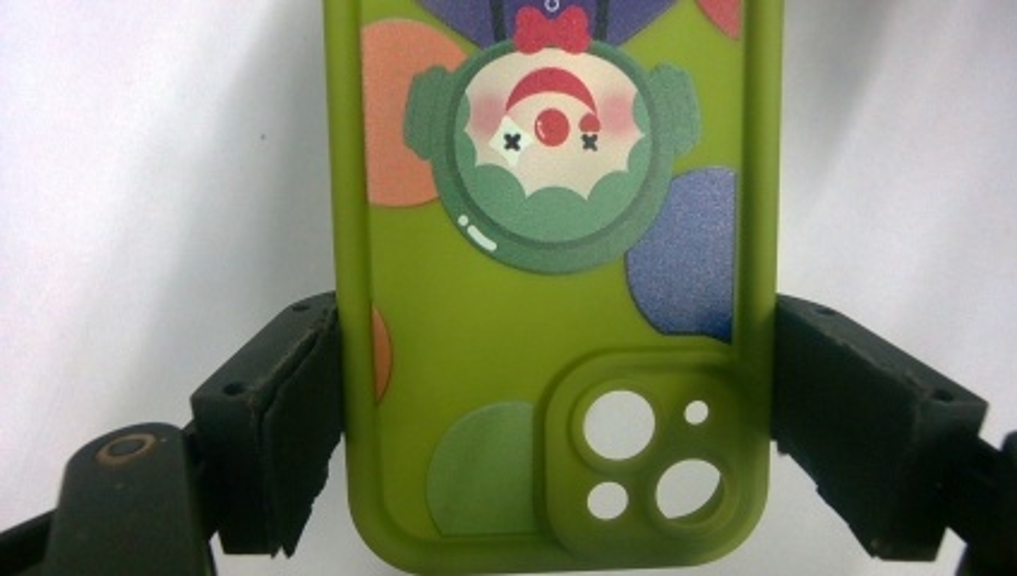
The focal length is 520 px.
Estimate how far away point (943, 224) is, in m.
0.157
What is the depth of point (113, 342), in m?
0.151
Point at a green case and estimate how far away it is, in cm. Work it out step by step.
Pixel: (552, 130)
Opposite edges: (339, 286), (773, 286)
Apparent span = 773 − 339 = 434 px
Physical span ≈ 6.8 cm
Depth = focal length × physical span / apparent span = 520 × 6.8 / 434 = 8.1 cm
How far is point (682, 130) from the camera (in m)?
0.080
